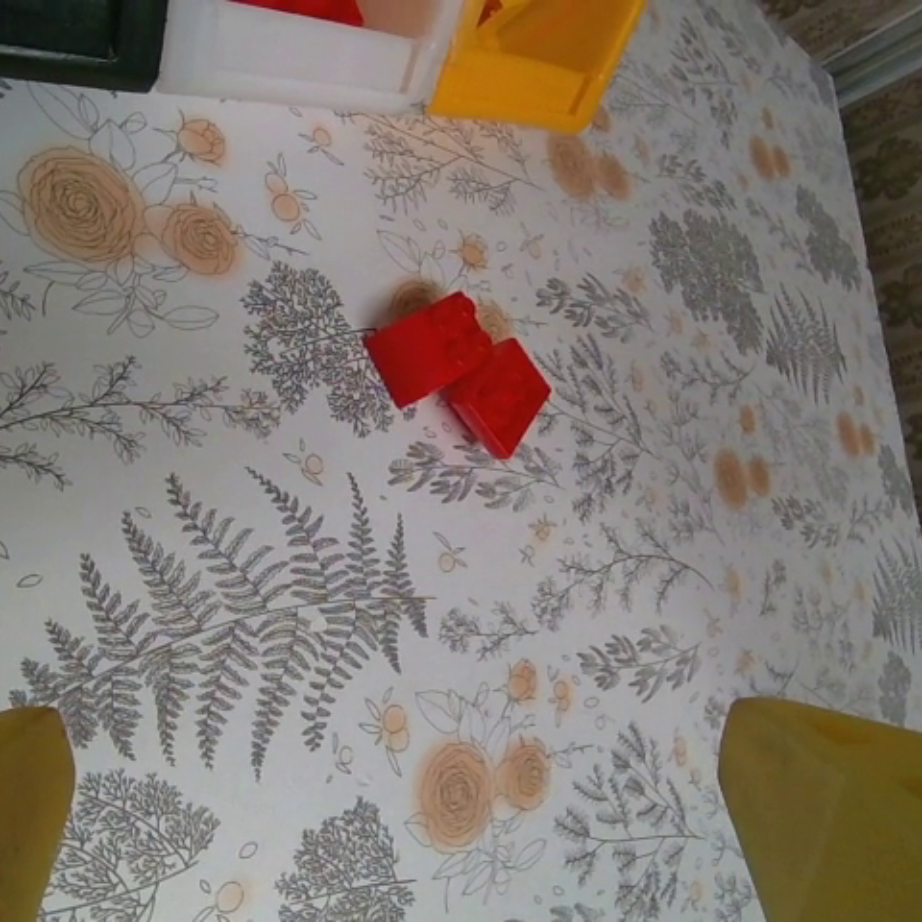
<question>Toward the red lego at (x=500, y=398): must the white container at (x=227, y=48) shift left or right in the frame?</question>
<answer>Right</answer>
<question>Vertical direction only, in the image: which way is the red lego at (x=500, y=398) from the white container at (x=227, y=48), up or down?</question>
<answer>Down</answer>
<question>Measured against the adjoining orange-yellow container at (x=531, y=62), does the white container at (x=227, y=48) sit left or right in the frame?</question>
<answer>Left</answer>
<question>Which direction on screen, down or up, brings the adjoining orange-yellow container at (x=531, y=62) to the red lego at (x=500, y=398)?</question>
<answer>Down</answer>
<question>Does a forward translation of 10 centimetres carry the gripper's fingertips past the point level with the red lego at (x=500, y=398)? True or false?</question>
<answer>False</answer>
